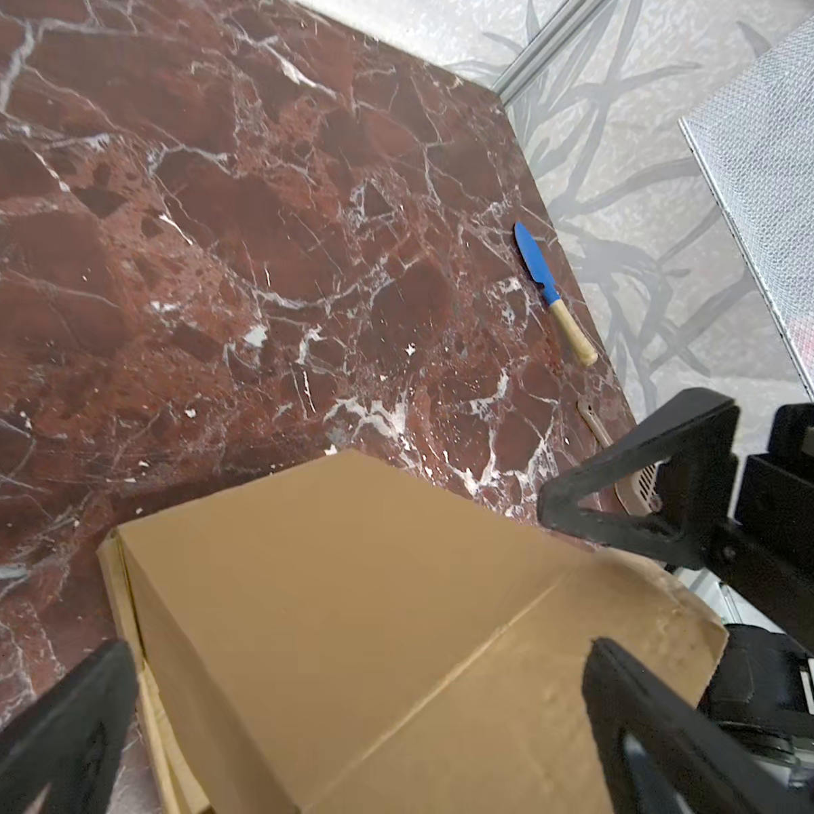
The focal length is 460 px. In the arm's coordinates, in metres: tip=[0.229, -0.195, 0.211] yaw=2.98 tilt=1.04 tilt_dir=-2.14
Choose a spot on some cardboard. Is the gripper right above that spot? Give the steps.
Cardboard: pixel (370, 629)
Going straight down, the gripper lands at: (246, 660)
Error right in the picture ≈ 0.037 m
Error up in the picture ≈ 0.008 m
Picture right, in the arm's axes = (cos(yaw), sin(yaw)) = (cos(2.98), sin(2.98)) = (-0.987, 0.161)
Picture up, in the arm's axes = (-sin(yaw), cos(yaw)) = (-0.161, -0.987)
Move = error right × picture right + error up × picture up = 0.037 × (-0.987, 0.161) + 0.008 × (-0.161, -0.987) = (-0.038, -0.002) m
Goal = tip + move = (0.229, -0.195) + (-0.038, -0.002) = (0.191, -0.197) m
Distance to move = √((-0.038)² + (-0.002)²) = 0.038 m
Lined up (within 0.02 m)? 0.038 ≥ 0.02, so no
